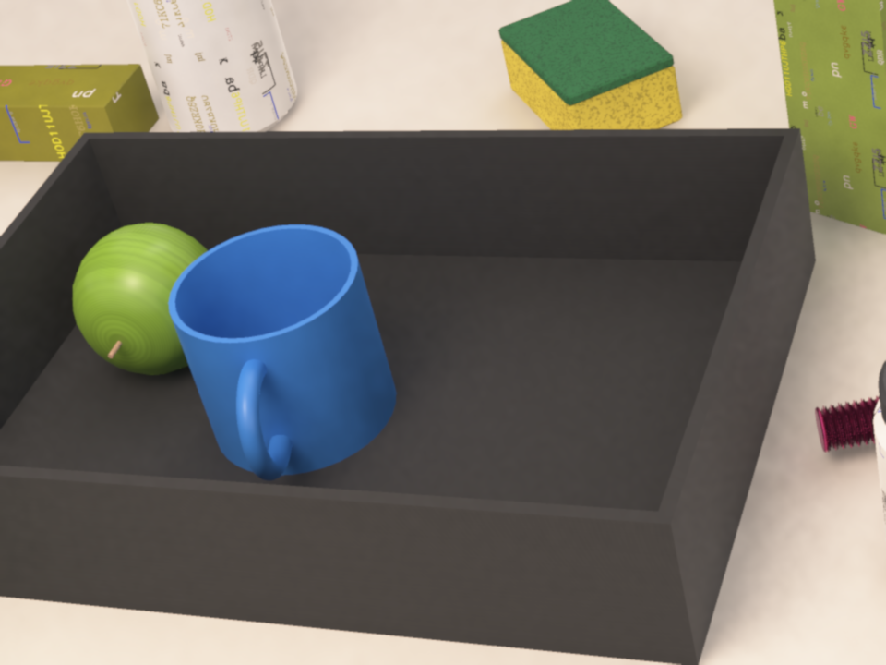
Set the gripper width for the mug: how wide is it? Reply in plain English. To fit around the mug, the fingers should spread 8 cm.
Need the farther of the mug and the sponge at (591,68) from the camera. Reply in plain English. Of the mug and the sponge at (591,68), the more remote from the camera is the sponge.
